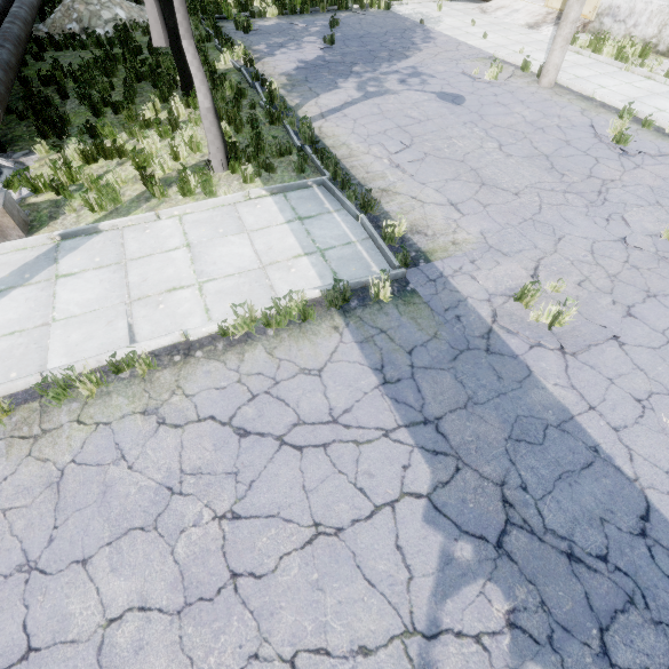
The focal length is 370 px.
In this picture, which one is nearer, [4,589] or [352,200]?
[4,589]

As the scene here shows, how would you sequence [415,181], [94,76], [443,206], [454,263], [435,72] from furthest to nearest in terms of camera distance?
1. [435,72]
2. [94,76]
3. [415,181]
4. [443,206]
5. [454,263]

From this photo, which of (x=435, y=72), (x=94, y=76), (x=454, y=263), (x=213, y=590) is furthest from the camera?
(x=435, y=72)

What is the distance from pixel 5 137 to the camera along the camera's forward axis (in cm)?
904

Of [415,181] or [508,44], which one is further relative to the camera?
[508,44]

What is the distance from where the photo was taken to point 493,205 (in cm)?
702

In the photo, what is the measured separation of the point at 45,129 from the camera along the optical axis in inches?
349

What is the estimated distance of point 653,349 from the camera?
15.6ft

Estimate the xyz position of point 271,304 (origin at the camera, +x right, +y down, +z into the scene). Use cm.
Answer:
(-88, -42, 519)

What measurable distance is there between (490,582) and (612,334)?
3.65m

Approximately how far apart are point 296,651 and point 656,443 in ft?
13.9

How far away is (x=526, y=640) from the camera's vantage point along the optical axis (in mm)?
2904

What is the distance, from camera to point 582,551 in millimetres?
3294

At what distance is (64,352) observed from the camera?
4796 millimetres

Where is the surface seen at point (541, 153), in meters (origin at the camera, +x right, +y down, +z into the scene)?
(4.79, -4.17, 8.37)

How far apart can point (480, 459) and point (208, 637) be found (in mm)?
2977

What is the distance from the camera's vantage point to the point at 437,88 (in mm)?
11112

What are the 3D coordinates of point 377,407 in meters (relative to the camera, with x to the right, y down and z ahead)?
(0.52, 0.87, 4.29)

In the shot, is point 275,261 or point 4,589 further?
point 275,261

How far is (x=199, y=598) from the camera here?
10.4ft

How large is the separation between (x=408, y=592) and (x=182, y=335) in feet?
12.8

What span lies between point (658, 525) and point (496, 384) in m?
1.97

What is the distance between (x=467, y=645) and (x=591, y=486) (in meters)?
2.00
